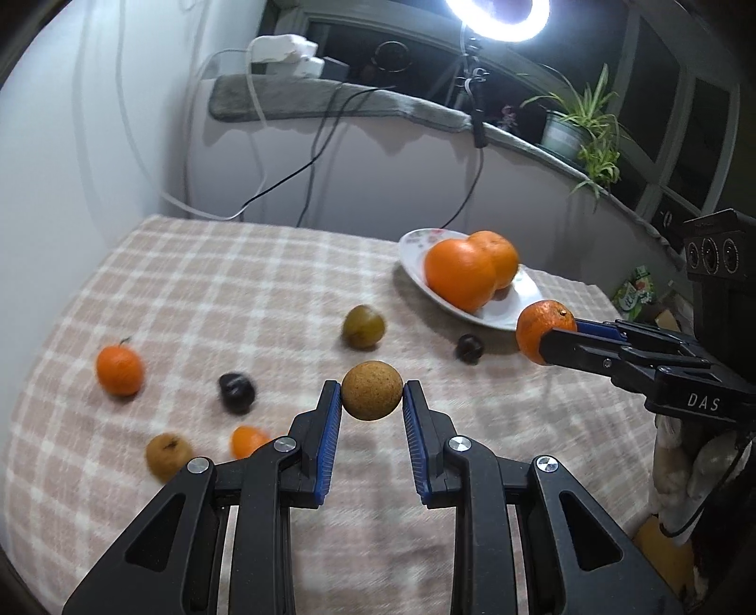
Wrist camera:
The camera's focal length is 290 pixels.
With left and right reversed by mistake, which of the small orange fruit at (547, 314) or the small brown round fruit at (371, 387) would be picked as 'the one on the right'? the small brown round fruit
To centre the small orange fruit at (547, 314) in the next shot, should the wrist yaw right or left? right
